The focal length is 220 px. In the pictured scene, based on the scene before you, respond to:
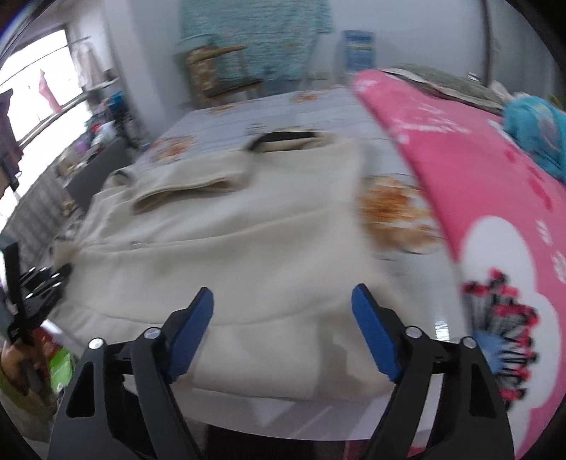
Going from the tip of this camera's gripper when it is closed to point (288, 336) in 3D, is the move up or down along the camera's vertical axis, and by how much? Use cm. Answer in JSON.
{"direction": "down", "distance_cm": 3.7}

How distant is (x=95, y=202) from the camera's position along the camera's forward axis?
0.320 meters

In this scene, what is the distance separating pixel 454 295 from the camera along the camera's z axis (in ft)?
0.418

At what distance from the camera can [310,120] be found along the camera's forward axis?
40.4cm

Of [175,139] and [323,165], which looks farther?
[175,139]

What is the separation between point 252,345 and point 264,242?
8.8 centimetres

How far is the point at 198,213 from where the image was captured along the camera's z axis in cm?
23.8

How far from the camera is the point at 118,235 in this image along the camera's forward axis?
248mm

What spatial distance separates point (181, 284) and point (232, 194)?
119 mm

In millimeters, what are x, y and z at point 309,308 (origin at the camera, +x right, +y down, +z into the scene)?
(22, 55, 155)

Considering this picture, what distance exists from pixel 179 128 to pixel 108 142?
1.115 metres

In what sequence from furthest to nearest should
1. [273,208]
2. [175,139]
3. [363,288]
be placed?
[175,139]
[273,208]
[363,288]

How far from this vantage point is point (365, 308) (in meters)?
0.092

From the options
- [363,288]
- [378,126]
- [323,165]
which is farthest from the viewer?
[378,126]

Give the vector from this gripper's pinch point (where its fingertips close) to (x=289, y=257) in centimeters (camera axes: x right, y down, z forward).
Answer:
(0.6, -1.7, 5.2)

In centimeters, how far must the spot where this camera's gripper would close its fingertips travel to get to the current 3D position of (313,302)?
3.9

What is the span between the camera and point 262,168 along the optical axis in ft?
0.878

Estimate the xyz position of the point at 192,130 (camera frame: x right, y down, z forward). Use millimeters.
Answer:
(-238, -280, 510)

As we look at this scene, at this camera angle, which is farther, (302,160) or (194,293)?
(302,160)

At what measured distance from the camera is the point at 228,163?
26.7cm

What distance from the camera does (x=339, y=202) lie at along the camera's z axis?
20.3 cm

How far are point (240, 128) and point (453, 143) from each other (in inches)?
16.49

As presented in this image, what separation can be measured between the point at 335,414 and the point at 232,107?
0.743 m

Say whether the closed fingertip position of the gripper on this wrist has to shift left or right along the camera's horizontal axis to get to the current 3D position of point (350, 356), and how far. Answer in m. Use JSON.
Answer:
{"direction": "right", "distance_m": 0.045}

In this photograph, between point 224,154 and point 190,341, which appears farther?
point 224,154

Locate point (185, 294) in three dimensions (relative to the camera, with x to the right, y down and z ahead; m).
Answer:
(-0.084, 0.054, 0.176)

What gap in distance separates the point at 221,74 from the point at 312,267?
213.0 cm
